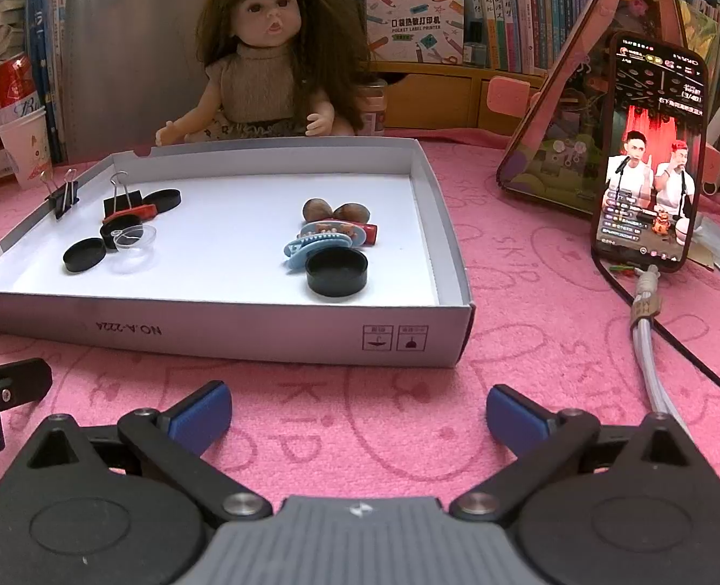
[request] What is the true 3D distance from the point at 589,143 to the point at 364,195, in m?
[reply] 0.189 m
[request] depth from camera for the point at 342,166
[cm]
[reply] 33.8 cm or so.
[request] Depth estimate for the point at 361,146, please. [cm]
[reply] I'd say 33.1 cm.
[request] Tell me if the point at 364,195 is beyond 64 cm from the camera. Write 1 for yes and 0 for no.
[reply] 0
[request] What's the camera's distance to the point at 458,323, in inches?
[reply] Roughly 6.1 in.
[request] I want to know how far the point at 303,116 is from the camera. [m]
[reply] Around 0.364 m.
